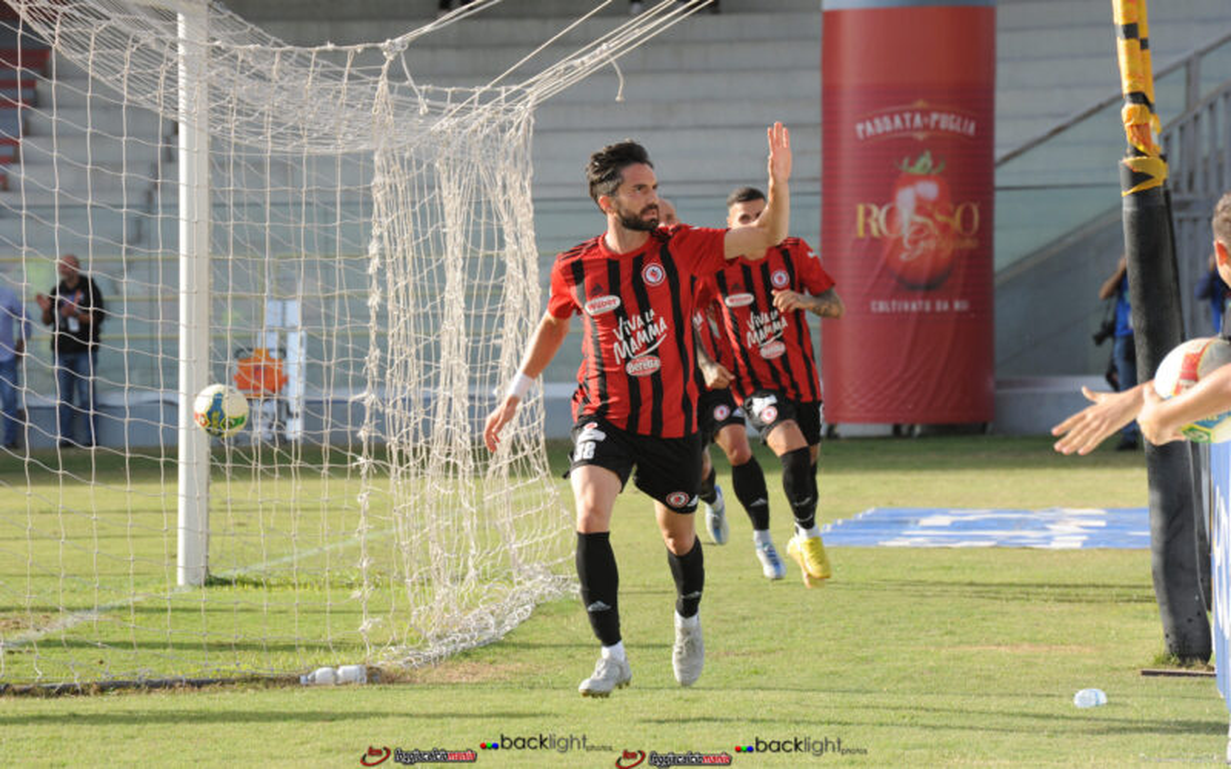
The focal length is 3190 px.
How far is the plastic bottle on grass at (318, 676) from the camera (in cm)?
1245.3
